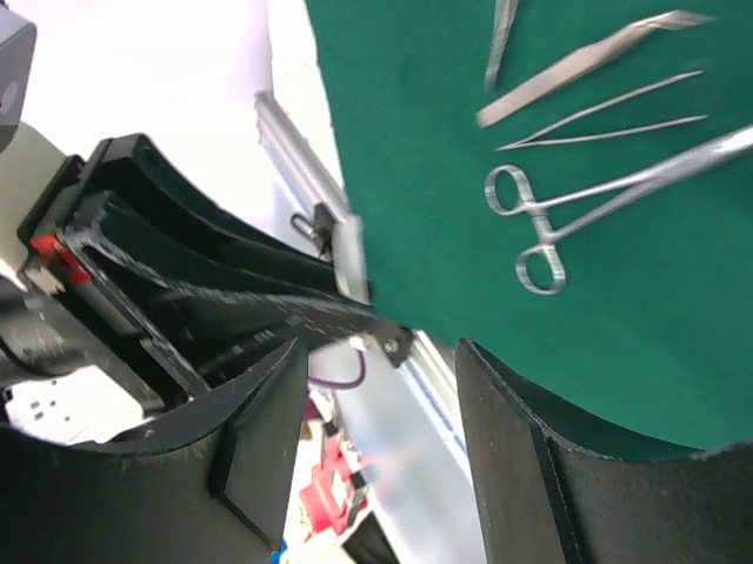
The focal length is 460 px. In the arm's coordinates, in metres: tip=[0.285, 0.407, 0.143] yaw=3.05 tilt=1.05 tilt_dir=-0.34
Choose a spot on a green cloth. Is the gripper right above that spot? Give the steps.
Green cloth: at (641, 341)
Where the gripper would land: (633, 239)
Gap right in the image ≈ 0.020 m
Gap up in the image ≈ -0.045 m
Image right, in the arm's axes = (cos(yaw), sin(yaw)) = (cos(3.05), sin(3.05)) = (-0.996, 0.091)
Image up, in the arm's axes = (-sin(yaw), cos(yaw)) = (-0.091, -0.996)
Move = gap right × image right + gap up × image up = 0.020 × (-0.996, 0.091) + (-0.045) × (-0.091, -0.996) = (-0.016, 0.047) m
New position = tip + move = (0.285, 0.407) + (-0.016, 0.047) = (0.269, 0.454) m
Distance to move = √((-0.016)² + 0.047²) = 0.050 m
Lined up (within 0.02 m)? 0.050 ≥ 0.02, so no
